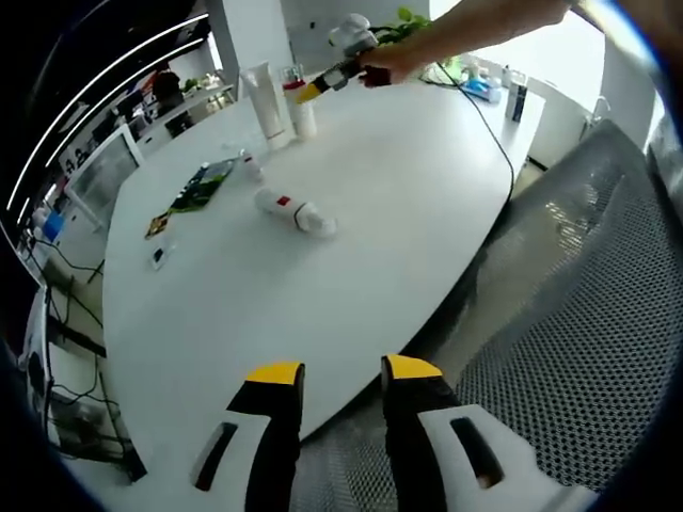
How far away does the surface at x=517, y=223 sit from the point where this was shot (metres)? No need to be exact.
0.24 m

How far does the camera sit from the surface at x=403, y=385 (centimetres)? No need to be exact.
8 cm

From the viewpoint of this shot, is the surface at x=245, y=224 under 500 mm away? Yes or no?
Yes

